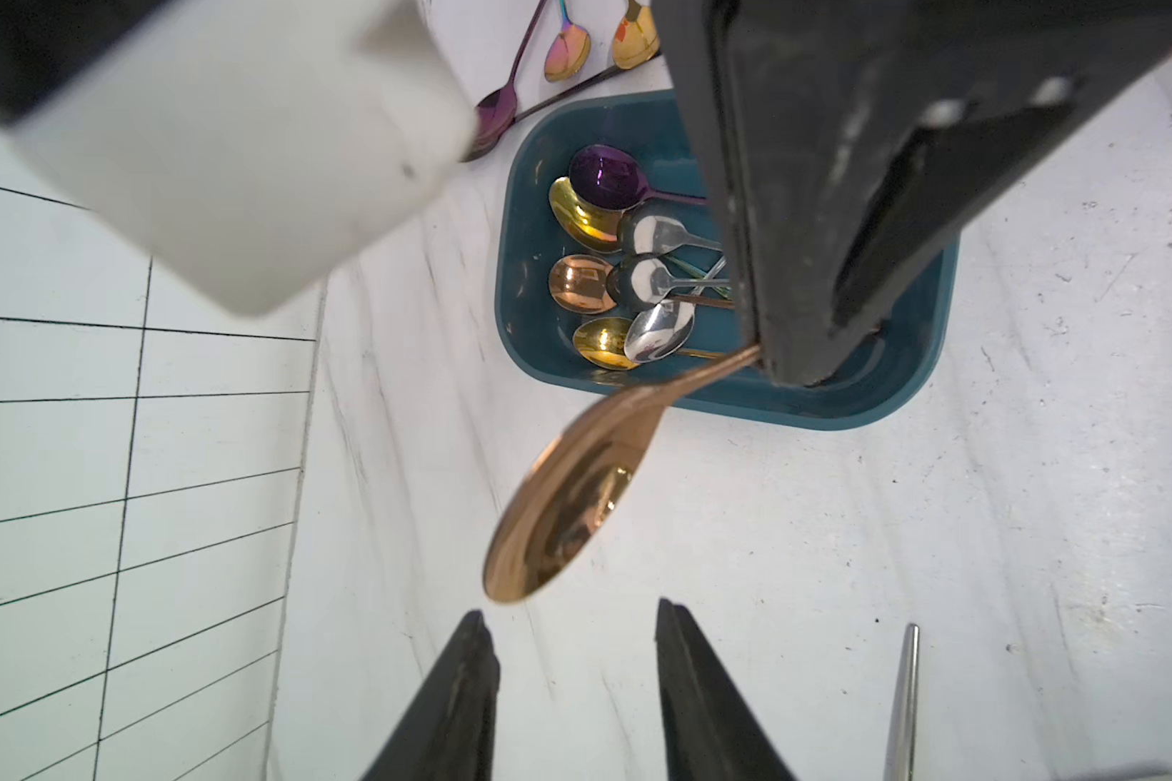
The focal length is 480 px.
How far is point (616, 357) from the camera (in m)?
0.317
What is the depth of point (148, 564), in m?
0.422
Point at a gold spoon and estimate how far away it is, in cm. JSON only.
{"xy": [590, 223], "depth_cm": 32.2}
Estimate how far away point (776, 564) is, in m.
0.297
